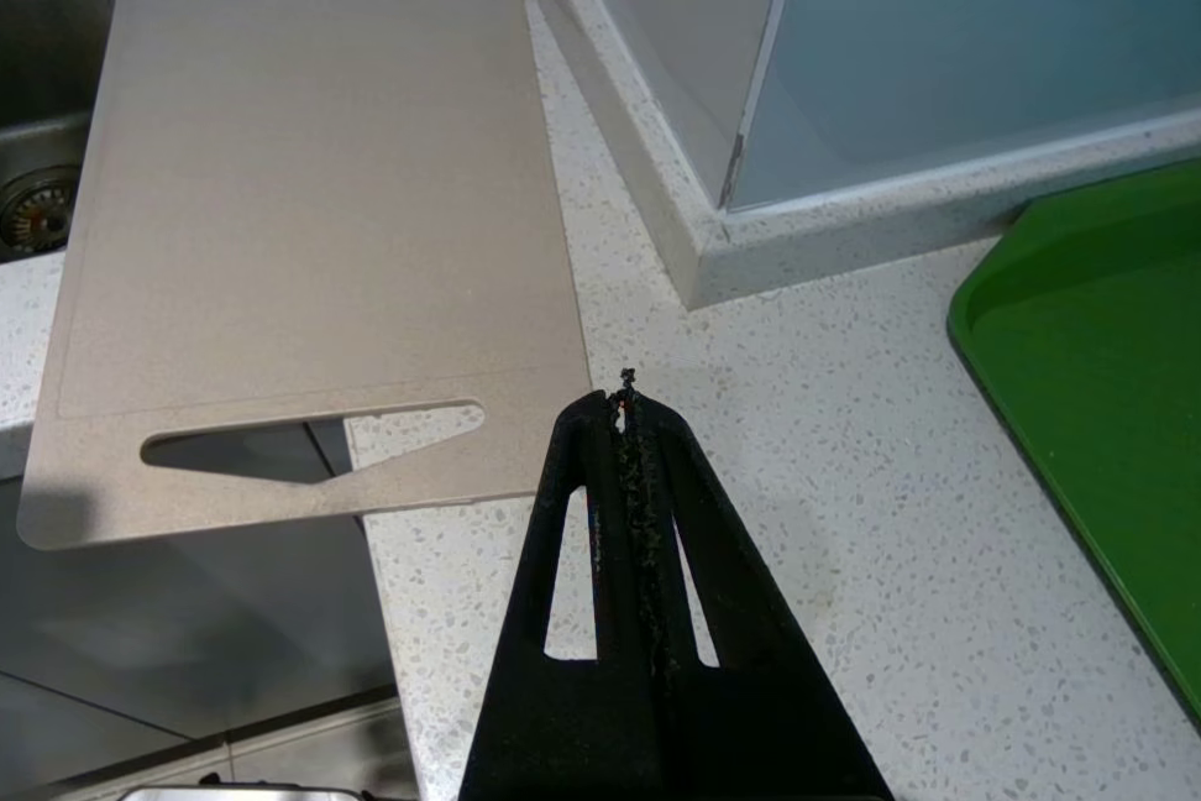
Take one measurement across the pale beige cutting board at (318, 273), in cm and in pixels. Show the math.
True size ≈ 24.5 cm
Endpoints: (64, 273), (570, 273)
Size in the image = 570 - 64 = 506 px
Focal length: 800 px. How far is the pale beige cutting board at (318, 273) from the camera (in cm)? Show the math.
Depth = focal length * true size / size in the image = 800 * 24.5 / 506 = 38.7 cm
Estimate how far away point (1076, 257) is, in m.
0.37
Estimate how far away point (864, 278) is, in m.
0.39
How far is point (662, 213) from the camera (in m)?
0.37
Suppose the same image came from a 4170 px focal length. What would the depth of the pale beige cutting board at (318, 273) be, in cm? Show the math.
Depth = focal length * true size / size in the image = 4170 * 24.5 / 506 = 201.9 cm
